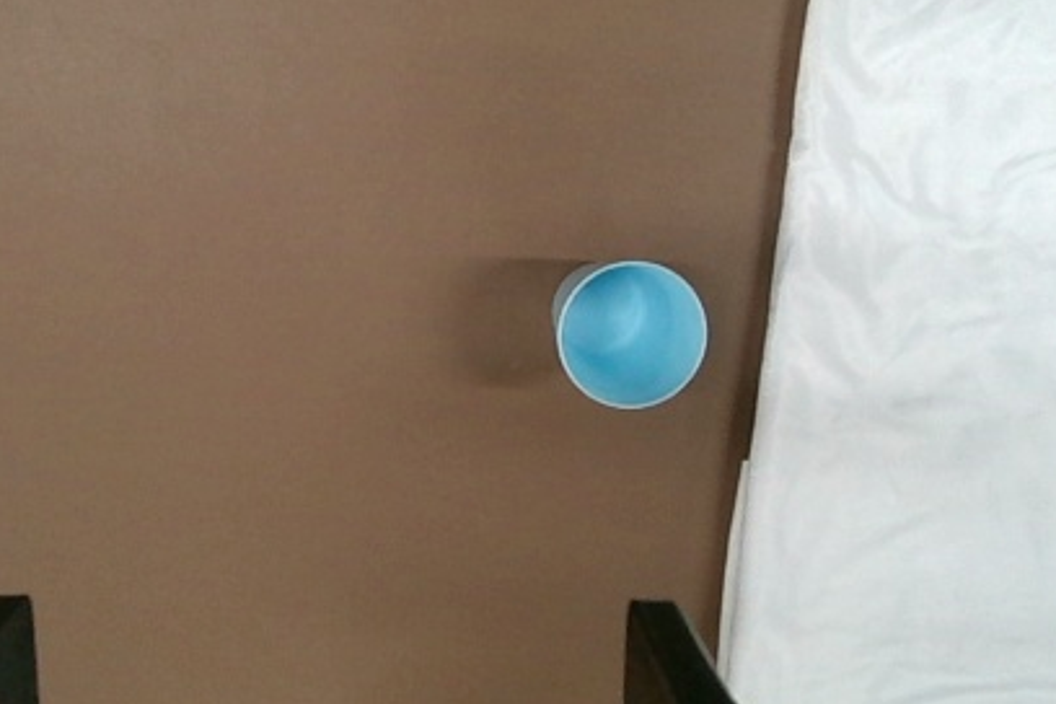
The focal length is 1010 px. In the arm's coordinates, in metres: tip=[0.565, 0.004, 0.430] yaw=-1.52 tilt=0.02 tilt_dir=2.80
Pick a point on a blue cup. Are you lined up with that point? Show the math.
Blue cup: at (630, 324)
Going straight down, the gripper lands at: (382, 314)
Error right in the image ≈ 0.142 m
Error up in the image ≈ -0.006 m
Image right, in the arm's axes = (cos(yaw), sin(yaw)) = (cos(-1.52), sin(-1.52)) = (0.051, -0.999)
Image up, in the arm's axes = (-sin(yaw), cos(yaw)) = (0.999, 0.051)
Move = error right × image right + error up × image up = 0.142 × (0.051, -0.999) + (-0.006) × (0.999, 0.051) = (0.001, -0.142) m
Target = tip + move = (0.565, 0.004) + (0.001, -0.142) = (0.566, -0.138) m
Distance to move = √(0.001² + (-0.142)²) = 0.142 m
Lined up (within 0.02 m)? 0.142 ≥ 0.02, so no
